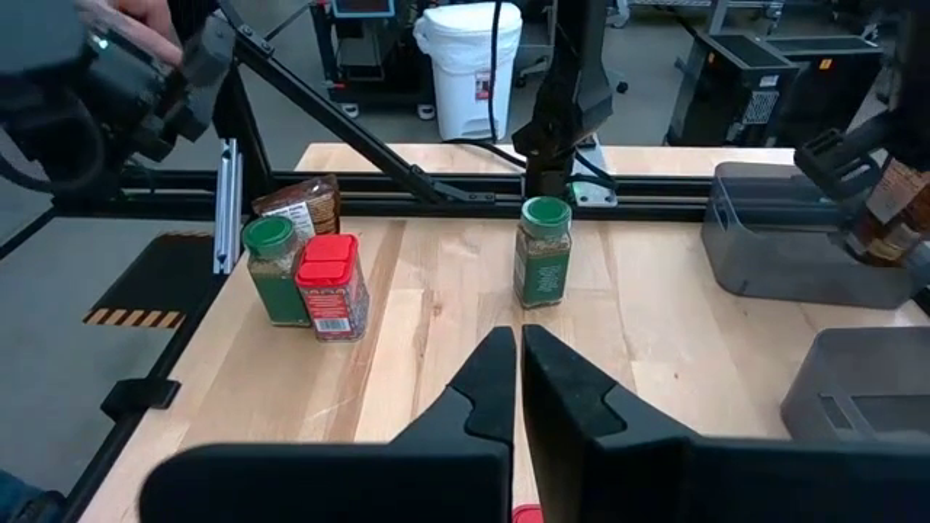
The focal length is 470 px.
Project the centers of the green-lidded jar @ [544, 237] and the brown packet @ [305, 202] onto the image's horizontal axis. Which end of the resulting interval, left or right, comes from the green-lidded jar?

right

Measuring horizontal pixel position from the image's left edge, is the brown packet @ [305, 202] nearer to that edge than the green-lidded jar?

yes

